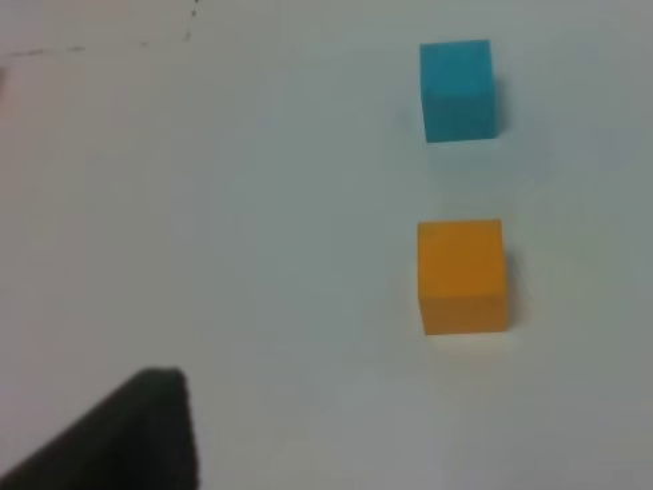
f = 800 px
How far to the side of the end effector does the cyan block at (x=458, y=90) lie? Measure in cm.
Probably 1.5cm right.
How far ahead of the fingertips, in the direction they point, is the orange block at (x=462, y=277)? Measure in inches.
Approximately 8.8in.
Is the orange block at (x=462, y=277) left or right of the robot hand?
Going by the photo, right.
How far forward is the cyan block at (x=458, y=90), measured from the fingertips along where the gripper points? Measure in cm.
Around 32.3cm forward.
